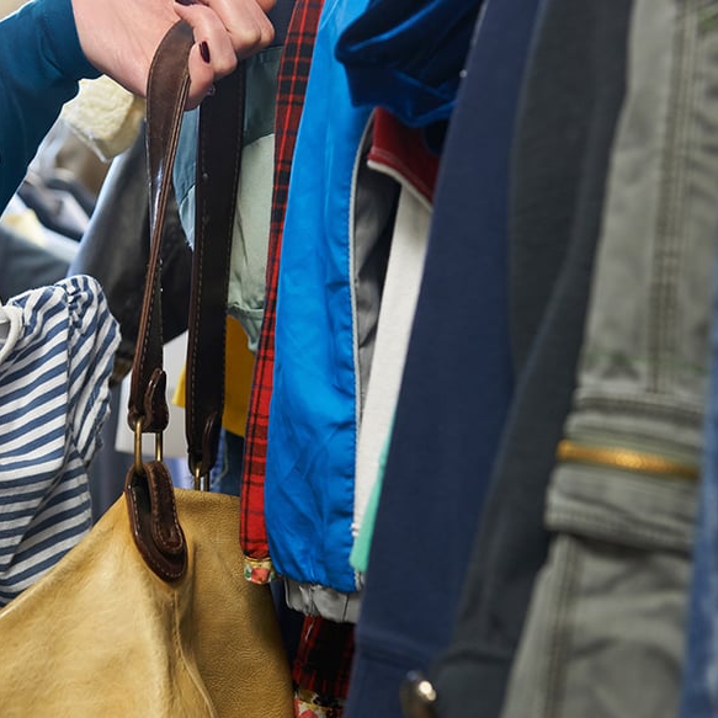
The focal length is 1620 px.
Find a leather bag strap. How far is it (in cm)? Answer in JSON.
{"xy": [203, 298], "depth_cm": 99.5}
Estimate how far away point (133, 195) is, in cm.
121.4
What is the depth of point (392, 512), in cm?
70.6
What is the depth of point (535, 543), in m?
0.632
